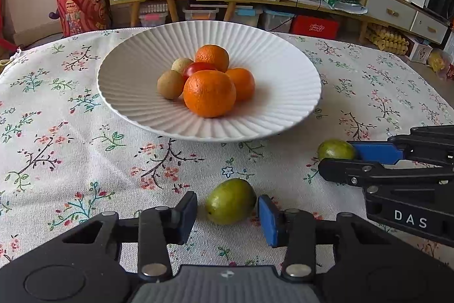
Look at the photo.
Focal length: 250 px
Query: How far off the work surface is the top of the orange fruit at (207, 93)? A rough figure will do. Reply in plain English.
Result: Its top is 5 centimetres up.
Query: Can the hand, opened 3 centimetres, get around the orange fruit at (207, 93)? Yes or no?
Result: no
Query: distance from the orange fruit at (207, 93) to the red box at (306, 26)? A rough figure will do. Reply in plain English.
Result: Looks like 123 centimetres.
